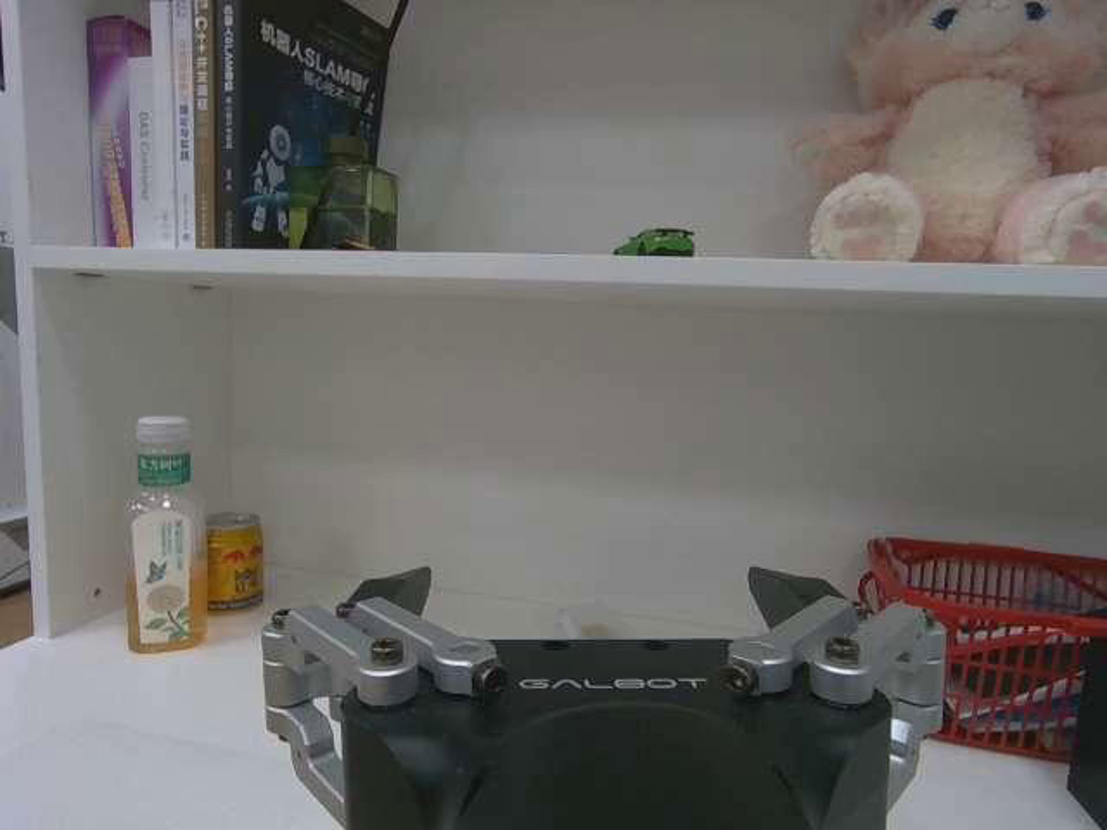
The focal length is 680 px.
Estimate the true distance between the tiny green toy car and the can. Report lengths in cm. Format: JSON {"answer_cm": 50.1}
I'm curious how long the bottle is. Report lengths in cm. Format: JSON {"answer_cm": 20.7}
